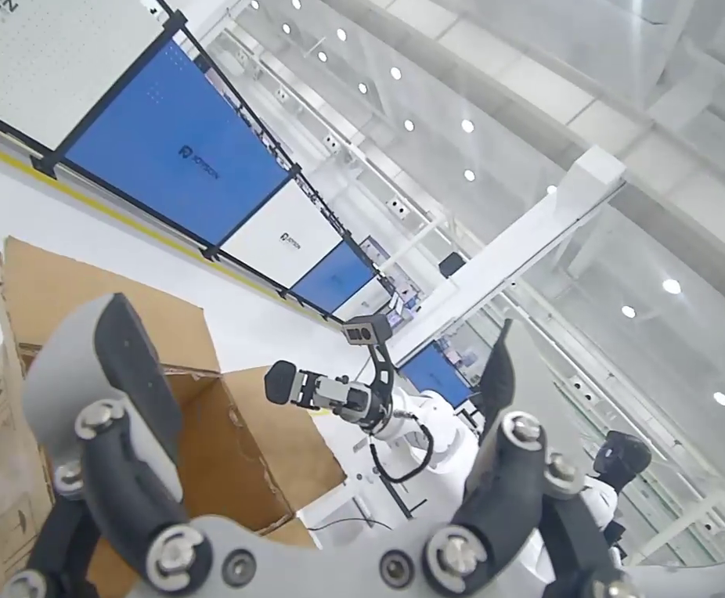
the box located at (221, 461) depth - 0.51 meters
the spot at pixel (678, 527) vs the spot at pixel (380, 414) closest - The spot at pixel (380, 414)
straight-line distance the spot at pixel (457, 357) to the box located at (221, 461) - 7.87 meters
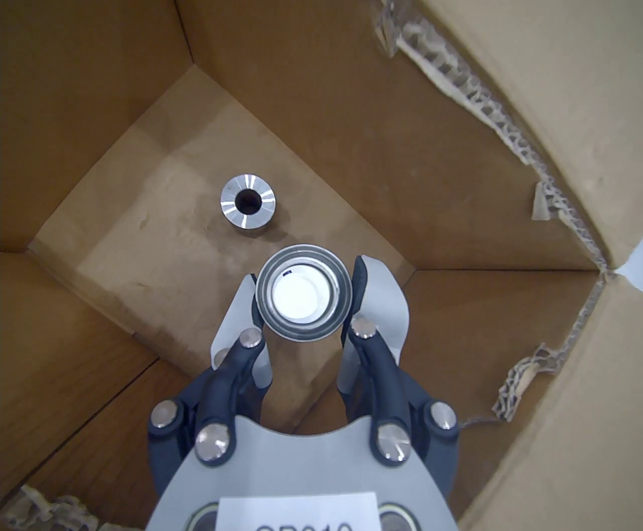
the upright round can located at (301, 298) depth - 0.10 meters
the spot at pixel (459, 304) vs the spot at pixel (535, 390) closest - The spot at pixel (535, 390)
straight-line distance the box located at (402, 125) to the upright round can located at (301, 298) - 0.11 meters
